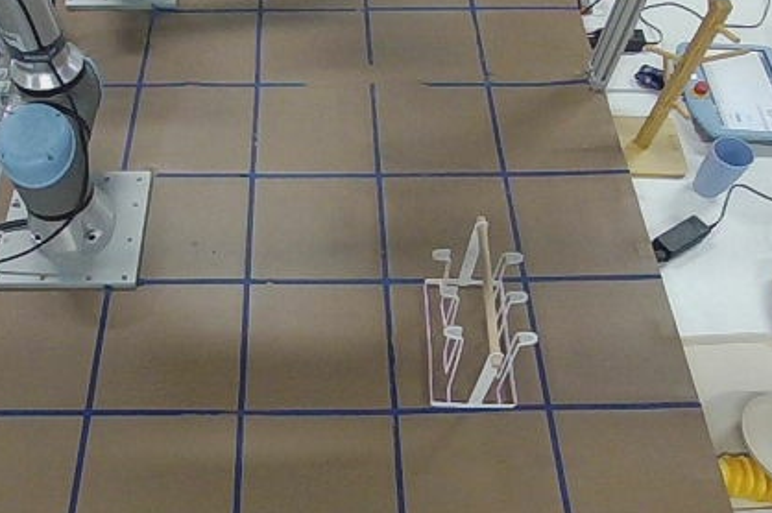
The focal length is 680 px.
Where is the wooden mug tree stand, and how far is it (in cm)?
(652, 143), 140.6 cm
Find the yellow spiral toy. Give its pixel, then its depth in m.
(743, 478), 1.042 m
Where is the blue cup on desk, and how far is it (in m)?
(728, 157), 1.310 m
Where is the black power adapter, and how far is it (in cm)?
(693, 229), 130.3 cm
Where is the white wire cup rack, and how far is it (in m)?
(473, 344), 1.115 m
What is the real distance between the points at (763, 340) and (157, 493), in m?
1.06
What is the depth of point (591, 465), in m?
1.01
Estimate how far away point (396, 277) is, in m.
1.18
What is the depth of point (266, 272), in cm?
119.0
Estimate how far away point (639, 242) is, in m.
1.22
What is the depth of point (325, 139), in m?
1.34
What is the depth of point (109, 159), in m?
1.32
